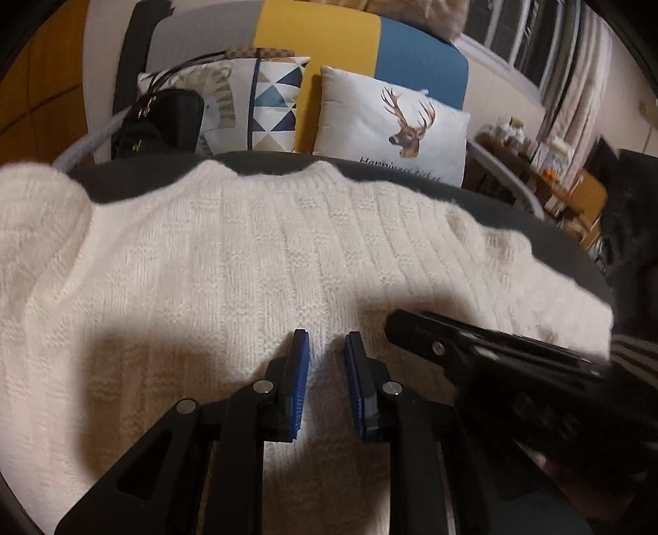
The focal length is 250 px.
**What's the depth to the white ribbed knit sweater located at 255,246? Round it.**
0.15 metres

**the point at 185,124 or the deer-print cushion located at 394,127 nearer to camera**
the point at 185,124

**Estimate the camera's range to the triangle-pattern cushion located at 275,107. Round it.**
0.54 metres

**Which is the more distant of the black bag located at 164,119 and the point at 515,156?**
the point at 515,156

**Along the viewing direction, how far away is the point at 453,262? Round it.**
0.19 metres

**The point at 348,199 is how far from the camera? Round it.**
0.20 metres

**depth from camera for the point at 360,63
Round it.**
0.58 metres

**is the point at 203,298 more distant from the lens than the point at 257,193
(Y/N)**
N

